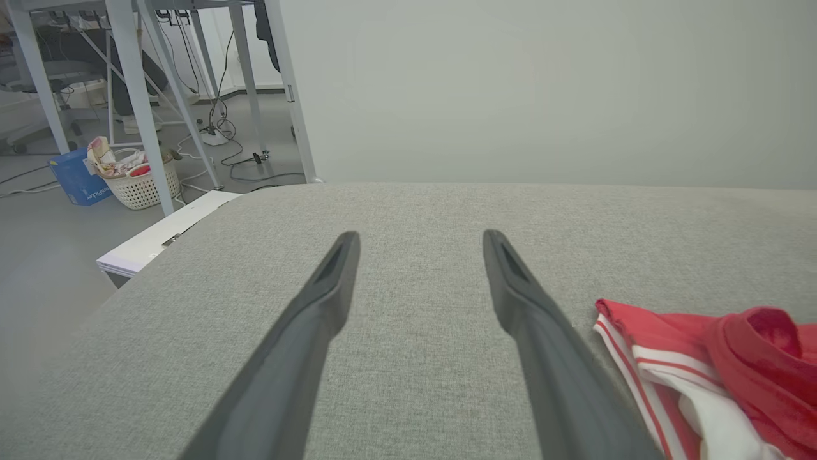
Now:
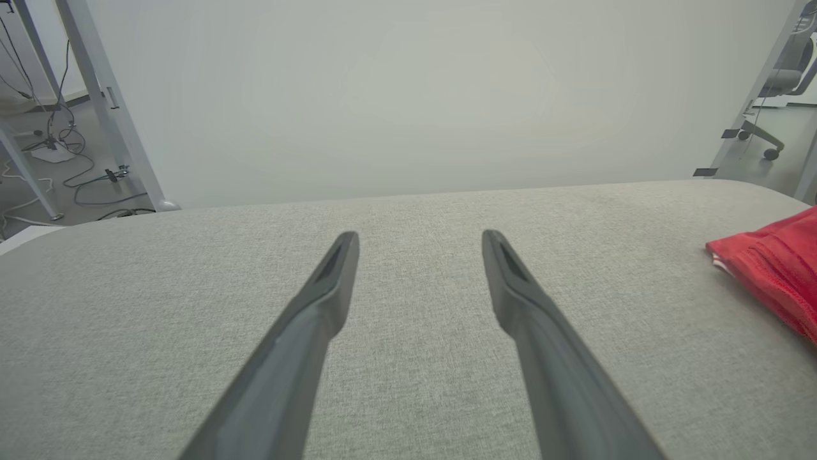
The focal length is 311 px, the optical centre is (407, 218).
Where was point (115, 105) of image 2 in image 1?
[291, 99]
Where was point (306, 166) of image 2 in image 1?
[430, 155]
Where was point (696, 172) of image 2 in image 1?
out of view
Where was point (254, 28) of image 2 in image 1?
[407, 37]
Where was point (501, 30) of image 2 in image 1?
[635, 32]
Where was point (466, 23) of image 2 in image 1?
[600, 26]
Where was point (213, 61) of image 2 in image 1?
[370, 65]
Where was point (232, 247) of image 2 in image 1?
[398, 209]
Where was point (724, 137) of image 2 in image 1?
out of view
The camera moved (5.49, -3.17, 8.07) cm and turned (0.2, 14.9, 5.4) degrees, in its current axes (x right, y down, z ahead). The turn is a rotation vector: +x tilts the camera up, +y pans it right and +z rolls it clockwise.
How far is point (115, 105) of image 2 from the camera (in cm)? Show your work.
Same point in image 1: (291, 99)
Lens distortion: too large to triangulate
Depth ≈ 50.0 cm
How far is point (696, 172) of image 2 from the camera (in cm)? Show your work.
Same point in image 1: out of view, so can't triangulate
Depth ≈ 69.2 cm
